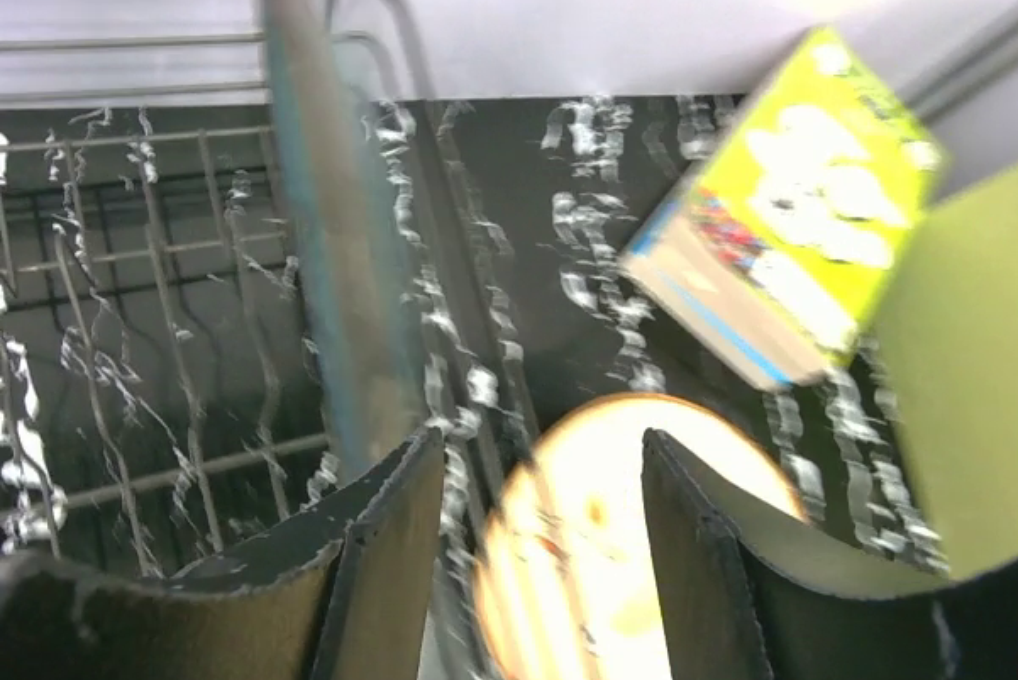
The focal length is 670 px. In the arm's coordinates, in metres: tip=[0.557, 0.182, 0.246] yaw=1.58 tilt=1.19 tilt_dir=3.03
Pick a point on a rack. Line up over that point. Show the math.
Rack: pixel (153, 285)
Going straight down, the gripper lands at: (424, 516)
Gap right in the picture ≈ -0.146 m
Gap up in the picture ≈ 0.112 m
Picture right, in the arm's axes = (cos(yaw), sin(yaw)) = (cos(1.58), sin(1.58)) = (-0.009, 1.000)
Picture up, in the arm's axes = (-sin(yaw), cos(yaw)) = (-1.000, -0.009)
Move = gap right · picture right + gap up · picture up = -0.146 · (-0.009, 1.000) + 0.112 · (-1.000, -0.009) = (-0.111, -0.147) m
Goal = tip + move = (0.557, 0.182) + (-0.111, -0.147) = (0.446, 0.035) m
Length of the move = √((-0.111)² + (-0.147)²) = 0.184 m
Lined up already (within 0.02 m)? 0.184 ≥ 0.02, so no
